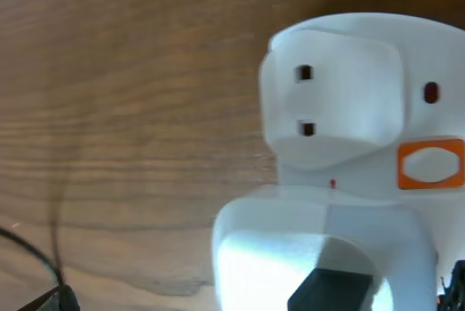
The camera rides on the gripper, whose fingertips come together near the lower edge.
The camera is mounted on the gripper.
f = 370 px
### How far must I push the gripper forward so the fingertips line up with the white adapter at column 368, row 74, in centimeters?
approx. 5.2 cm

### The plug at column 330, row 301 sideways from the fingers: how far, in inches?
right by 0.8 in

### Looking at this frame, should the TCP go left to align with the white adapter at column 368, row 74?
no

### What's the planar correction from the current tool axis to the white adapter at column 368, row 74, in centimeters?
right by 3.9 cm; up by 5.0 cm

